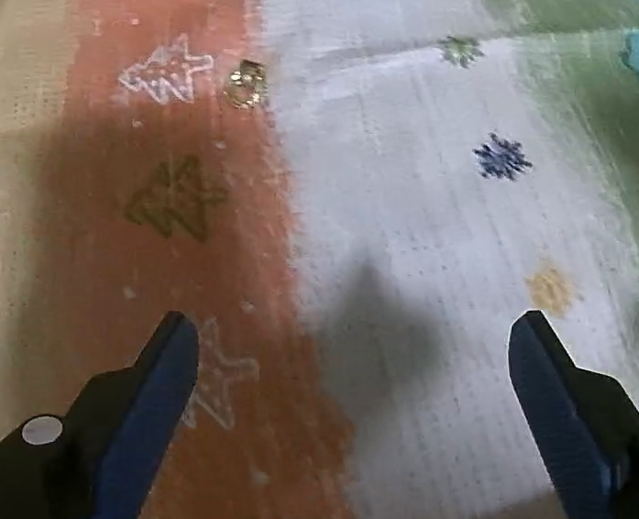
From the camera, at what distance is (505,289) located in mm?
203

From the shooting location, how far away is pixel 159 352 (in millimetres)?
107

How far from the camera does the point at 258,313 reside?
19.8cm

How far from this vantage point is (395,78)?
0.237 meters

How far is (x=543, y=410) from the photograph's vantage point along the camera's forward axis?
100 mm

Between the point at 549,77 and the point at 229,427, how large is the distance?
20.6 centimetres

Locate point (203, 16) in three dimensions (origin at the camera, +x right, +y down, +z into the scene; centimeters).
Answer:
(-5.7, -11.5, 24.9)

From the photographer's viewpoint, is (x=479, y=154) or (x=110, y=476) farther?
(x=479, y=154)

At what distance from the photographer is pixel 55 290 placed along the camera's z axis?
201mm

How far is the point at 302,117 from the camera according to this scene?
229 mm

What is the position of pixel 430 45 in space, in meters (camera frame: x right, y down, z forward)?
(0.051, -0.099, 0.244)

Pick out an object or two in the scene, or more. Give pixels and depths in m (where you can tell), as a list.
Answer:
- small gold ring [245,83]
- striped cloth [344,17]: 0.249 m

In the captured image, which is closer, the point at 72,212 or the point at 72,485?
the point at 72,485

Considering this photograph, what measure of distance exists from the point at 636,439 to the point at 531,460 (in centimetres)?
11.4

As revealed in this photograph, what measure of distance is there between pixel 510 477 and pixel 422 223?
0.100 meters

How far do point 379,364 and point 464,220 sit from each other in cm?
6.6

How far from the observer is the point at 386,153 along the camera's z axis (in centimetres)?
22.4

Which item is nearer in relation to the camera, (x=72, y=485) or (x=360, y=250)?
(x=72, y=485)
